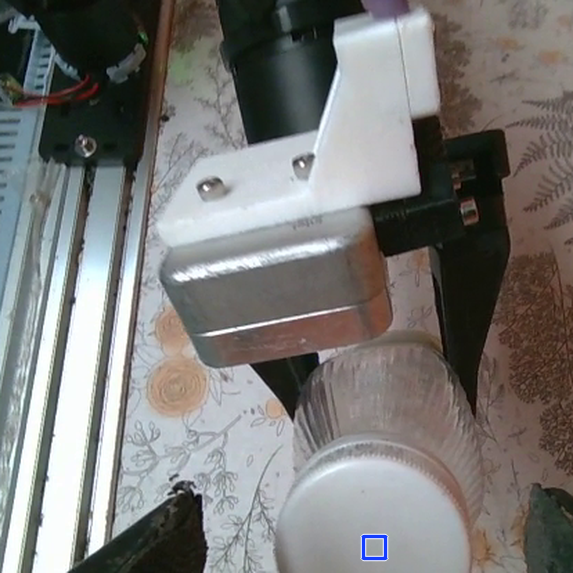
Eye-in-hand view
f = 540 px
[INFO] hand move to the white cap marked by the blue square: 0.00 m to the right; 0.01 m down; 0.00 m forward
